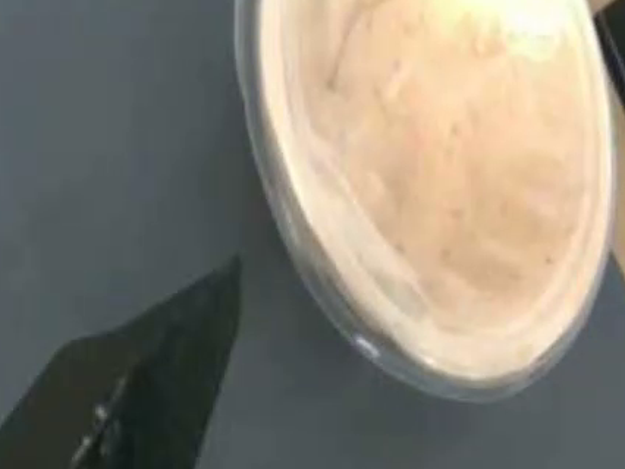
what is the distance from camera to the bowl at x=432, y=79 minus the distance to the point at x=140, y=399
Use millimetres. A rough figure will do. Spell it out. One hundred ninety-seven millimetres.
what is the distance from camera to the point at x=412, y=211 minus the distance to the point at x=65, y=8
Use millimetres. A rough figure will do. Spell it out. Forty-one millimetres.
Distance of the point at x=50, y=205 from the lens in millimetres? A rough figure will do. Spell it out. Two hundred eighteen millimetres.
At what distance from the camera does the point at x=430, y=400 appear in millimetres? A rough figure will do. Spell it out. Two hundred eighty-two millimetres.
